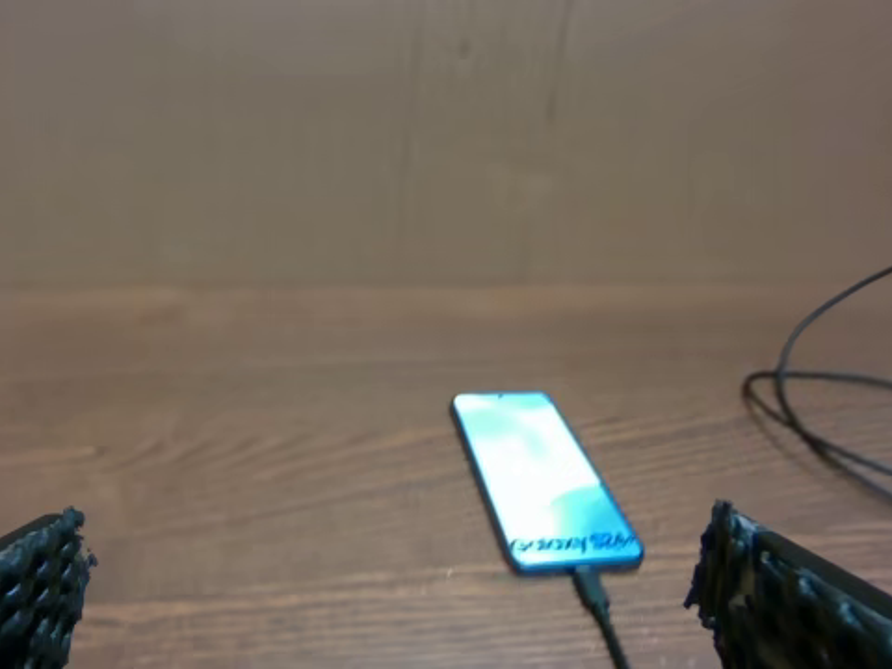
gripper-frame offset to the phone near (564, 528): Right 10.7 centimeters; down 17.3 centimeters; forward 18.4 centimeters
